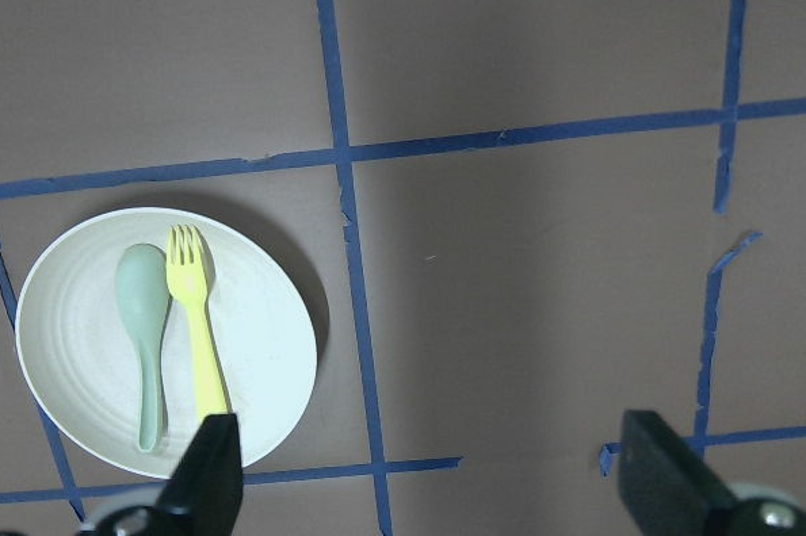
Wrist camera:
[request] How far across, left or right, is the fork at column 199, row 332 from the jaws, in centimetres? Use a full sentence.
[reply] The horizontal offset in the image from the tool tip to the fork at column 199, row 332 is 14.1 cm left.
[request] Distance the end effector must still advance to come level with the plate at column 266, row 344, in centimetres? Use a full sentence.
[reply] The approach depth from the fingertips to the plate at column 266, row 344 is about 27.0 cm.
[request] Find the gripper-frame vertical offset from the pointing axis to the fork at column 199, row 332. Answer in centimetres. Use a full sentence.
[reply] The gripper's vertical error to the fork at column 199, row 332, expressed in its own frame, is 5.5 cm down.
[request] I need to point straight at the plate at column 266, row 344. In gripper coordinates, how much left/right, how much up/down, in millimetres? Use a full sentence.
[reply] The alignment correction needed for the plate at column 266, row 344 in the gripper's frame is 99 mm left and 67 mm down.
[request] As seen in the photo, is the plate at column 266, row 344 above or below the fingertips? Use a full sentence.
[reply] The plate at column 266, row 344 appears above the fingertips in the photo.
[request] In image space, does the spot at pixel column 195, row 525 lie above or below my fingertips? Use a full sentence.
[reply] The spot at pixel column 195, row 525 appears below the fingertips in the image.
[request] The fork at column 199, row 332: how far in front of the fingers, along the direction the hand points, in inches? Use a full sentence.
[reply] The gripper's remaining advance to be level with the fork at column 199, row 332 is 10.1 in.
